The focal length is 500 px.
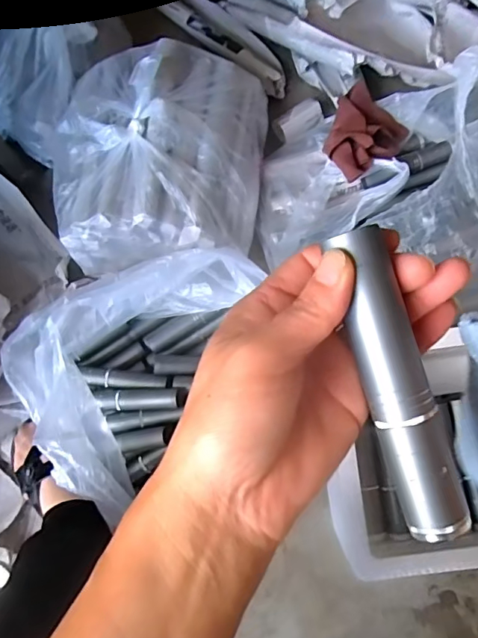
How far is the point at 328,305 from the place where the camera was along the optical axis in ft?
0.638

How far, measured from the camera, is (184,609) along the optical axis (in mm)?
182

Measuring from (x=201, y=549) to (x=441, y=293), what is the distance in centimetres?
14.1

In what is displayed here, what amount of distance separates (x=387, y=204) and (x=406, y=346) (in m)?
0.505

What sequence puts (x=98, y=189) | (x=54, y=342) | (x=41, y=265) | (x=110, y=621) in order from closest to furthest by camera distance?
(x=110, y=621) → (x=54, y=342) → (x=98, y=189) → (x=41, y=265)

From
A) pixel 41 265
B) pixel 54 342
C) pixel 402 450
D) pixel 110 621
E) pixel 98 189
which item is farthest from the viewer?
pixel 41 265

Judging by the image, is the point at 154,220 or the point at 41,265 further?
the point at 41,265

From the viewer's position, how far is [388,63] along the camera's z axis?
73.7 centimetres

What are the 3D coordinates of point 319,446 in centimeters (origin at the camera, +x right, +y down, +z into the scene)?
(3.3, 5.3, 20.7)

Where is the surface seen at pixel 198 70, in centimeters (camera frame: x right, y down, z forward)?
(-5.6, -34.3, 69.2)

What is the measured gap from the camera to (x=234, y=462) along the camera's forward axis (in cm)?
18.4

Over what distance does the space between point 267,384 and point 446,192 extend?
0.551m

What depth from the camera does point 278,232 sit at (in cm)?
68.4

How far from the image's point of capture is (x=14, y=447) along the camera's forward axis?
0.656 m

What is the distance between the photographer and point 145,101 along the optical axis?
642 millimetres

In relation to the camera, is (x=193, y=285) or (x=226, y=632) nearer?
(x=226, y=632)

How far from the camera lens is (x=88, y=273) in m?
0.720

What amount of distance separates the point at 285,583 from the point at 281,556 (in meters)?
0.030

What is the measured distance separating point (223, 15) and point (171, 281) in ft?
1.630

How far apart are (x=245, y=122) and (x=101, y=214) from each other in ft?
0.805

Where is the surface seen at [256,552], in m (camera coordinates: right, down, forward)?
(0.007, 0.090, 0.194)

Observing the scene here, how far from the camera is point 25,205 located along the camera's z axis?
2.487ft
